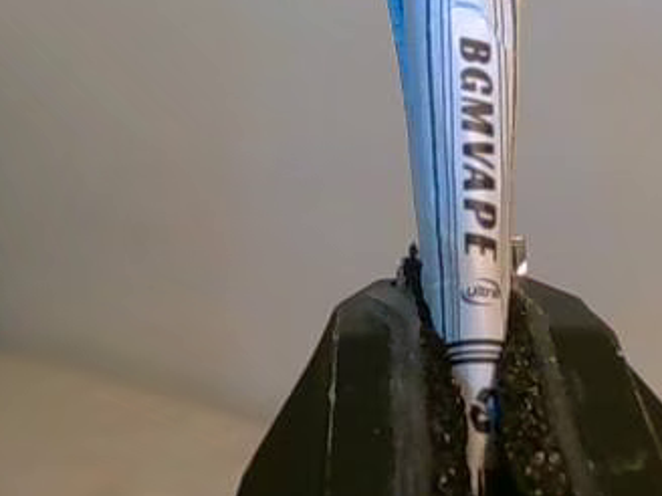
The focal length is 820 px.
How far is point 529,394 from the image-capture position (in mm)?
72

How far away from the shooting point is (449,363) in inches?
3.08

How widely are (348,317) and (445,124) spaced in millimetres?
22

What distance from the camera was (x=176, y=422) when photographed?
3.088 ft

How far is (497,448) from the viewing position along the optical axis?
72mm

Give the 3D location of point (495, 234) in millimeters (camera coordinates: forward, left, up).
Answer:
(81, -16, 1)

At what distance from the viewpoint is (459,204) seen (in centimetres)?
8.1

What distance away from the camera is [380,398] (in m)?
0.07

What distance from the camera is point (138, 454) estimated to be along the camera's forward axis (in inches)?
35.47

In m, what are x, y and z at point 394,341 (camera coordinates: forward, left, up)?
(0.076, -0.006, -0.009)

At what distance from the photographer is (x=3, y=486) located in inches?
34.08

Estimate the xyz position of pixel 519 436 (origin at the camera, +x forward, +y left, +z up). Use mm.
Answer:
(69, -16, -16)

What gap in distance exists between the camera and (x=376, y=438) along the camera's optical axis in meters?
0.07
